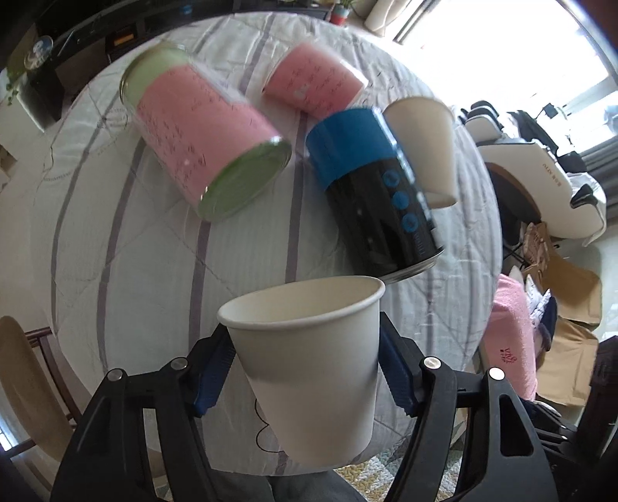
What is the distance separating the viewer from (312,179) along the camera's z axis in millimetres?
173

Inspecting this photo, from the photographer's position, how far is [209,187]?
102 mm

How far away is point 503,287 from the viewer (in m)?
0.554

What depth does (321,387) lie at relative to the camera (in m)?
0.077

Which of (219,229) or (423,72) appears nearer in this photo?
(219,229)

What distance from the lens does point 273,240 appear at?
157 millimetres

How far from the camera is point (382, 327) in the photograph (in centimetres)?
9.8

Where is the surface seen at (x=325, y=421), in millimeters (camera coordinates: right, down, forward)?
(9, 70, 81)

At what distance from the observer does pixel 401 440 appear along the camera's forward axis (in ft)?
0.526

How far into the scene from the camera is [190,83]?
3.75 inches

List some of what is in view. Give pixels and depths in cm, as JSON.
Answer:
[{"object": "white paper cup", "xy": [309, 370], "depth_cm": 7.5}]

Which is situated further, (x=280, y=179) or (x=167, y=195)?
(x=280, y=179)

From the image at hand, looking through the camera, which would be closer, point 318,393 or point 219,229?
point 318,393

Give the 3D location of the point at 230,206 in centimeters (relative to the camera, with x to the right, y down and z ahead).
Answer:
(-4.4, -2.8, 13.6)

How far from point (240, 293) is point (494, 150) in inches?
63.71

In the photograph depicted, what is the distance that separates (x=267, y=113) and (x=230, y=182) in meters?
0.108

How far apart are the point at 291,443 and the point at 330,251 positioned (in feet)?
0.410

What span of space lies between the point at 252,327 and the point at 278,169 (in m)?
0.102
